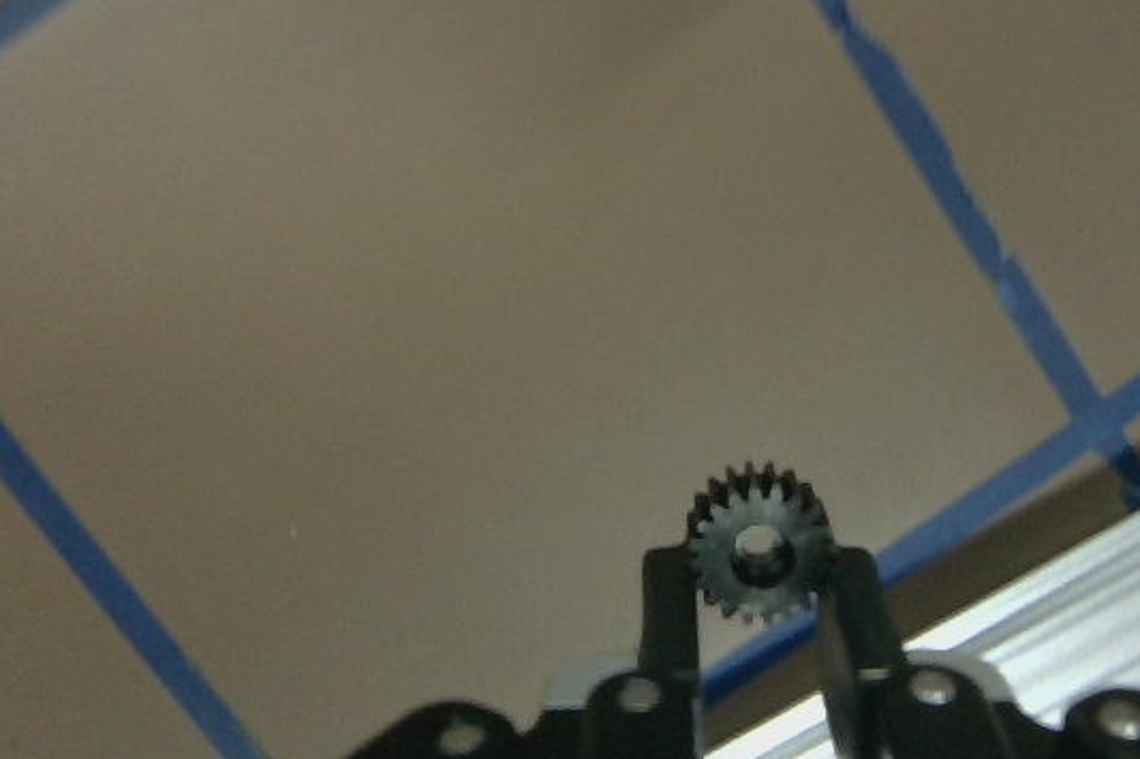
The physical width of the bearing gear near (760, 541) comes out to 2.0 cm.
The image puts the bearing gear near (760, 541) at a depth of 15.2 cm.
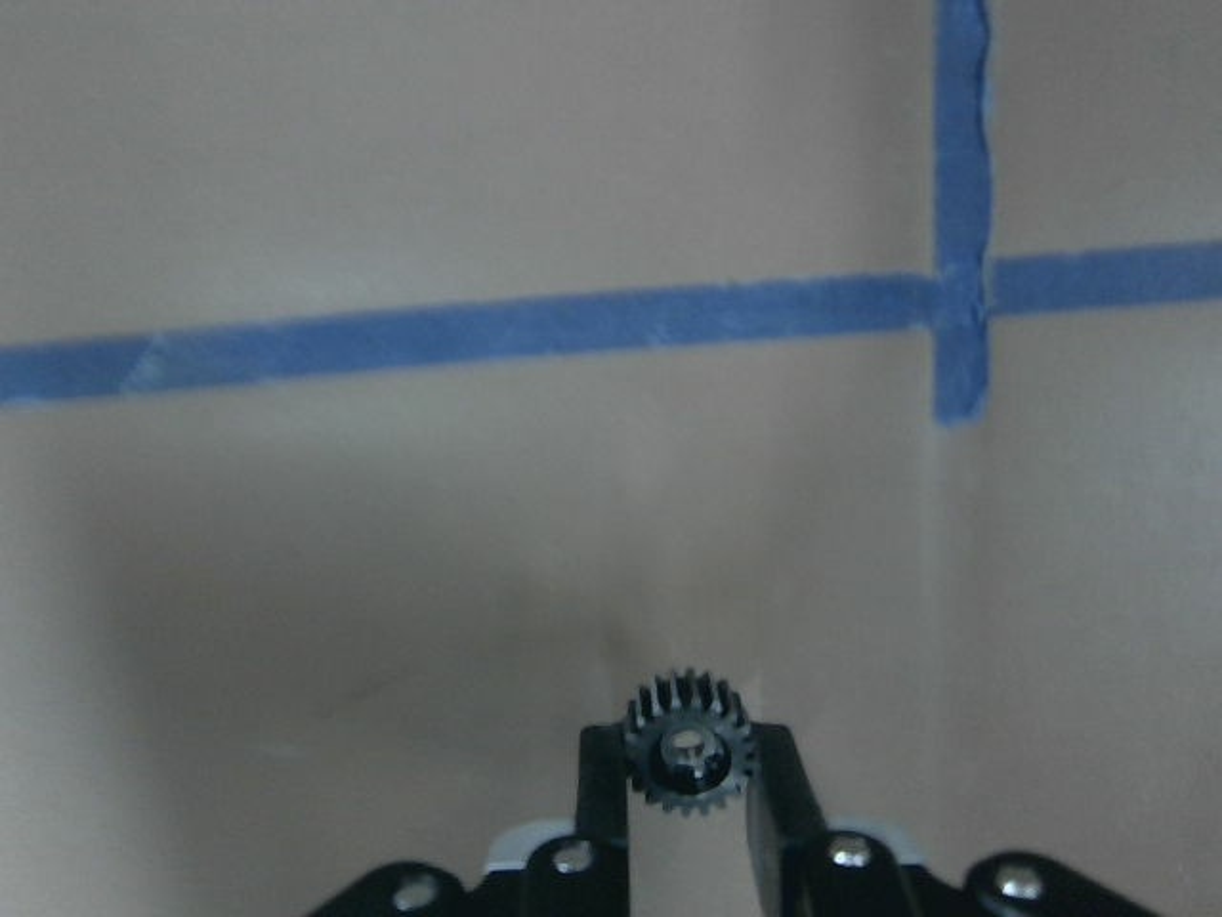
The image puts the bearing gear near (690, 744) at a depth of 14.8 cm.
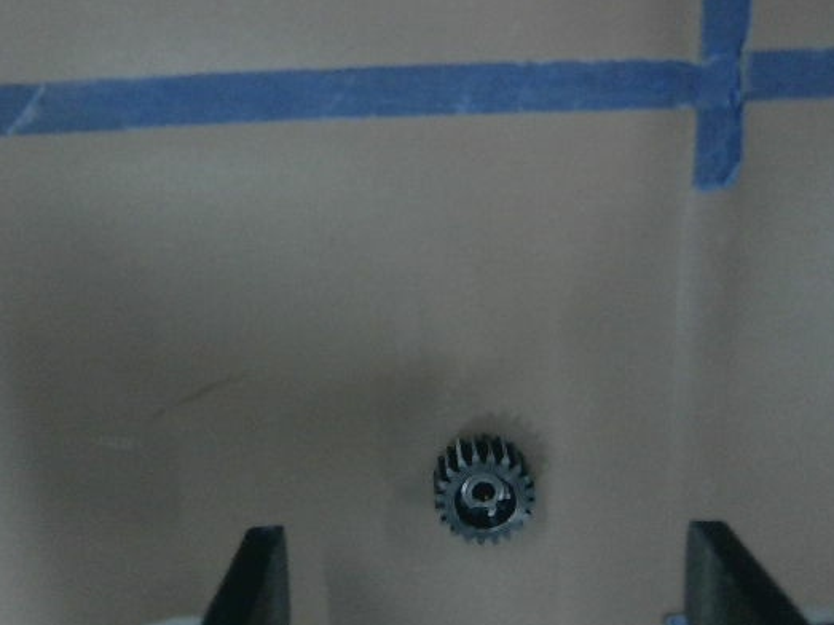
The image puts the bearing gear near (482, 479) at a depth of 16.3 cm.
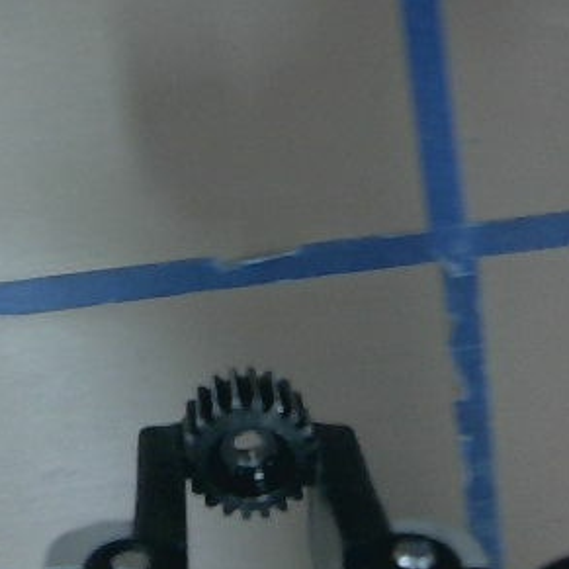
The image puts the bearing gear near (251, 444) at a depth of 15.3 cm.
